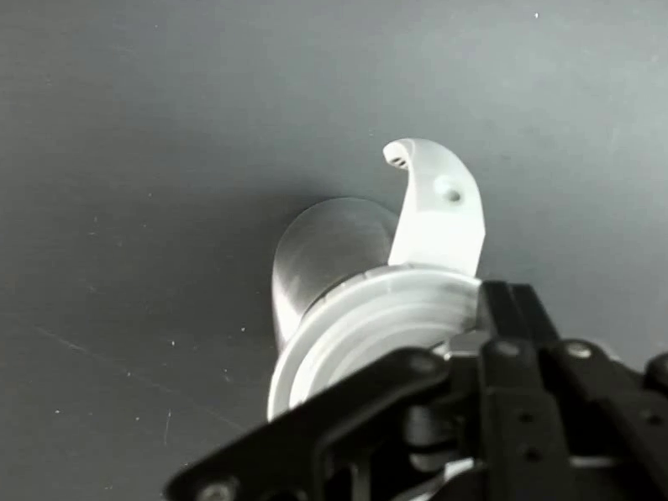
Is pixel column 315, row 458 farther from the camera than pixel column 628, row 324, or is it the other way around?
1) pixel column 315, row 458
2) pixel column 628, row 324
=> 2
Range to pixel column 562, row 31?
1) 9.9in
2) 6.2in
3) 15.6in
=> 3
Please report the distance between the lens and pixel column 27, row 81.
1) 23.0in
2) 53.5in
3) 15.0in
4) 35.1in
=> 3
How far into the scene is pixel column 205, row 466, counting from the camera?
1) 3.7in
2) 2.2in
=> 1
